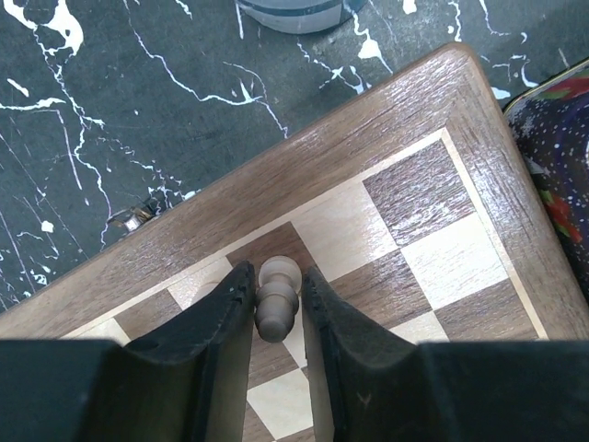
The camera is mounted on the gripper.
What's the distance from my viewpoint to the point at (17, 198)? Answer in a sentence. The point at (17, 198) sits about 18.7 cm away.
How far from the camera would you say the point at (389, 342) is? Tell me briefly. Close to 7.7 cm.
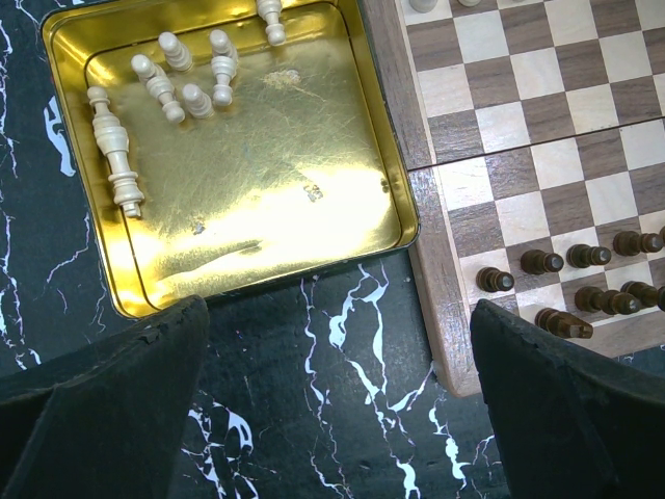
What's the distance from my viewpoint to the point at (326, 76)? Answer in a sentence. The point at (326, 76) sits about 29.3 cm away.
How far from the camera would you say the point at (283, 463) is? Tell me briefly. Close to 29.1 cm.
